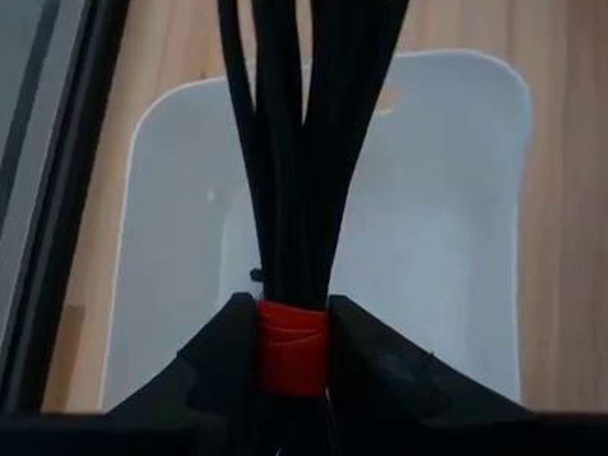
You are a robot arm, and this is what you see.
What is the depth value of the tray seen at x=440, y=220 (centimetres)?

~22.6 cm.

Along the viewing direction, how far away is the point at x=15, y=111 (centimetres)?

~151.6 cm.

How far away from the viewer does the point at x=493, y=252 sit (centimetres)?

~21.9 cm.

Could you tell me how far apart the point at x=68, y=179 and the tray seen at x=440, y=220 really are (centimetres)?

~20.2 cm.

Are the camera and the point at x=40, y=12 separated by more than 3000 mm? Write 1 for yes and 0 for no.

0

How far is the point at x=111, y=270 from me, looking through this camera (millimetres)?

~263 mm.

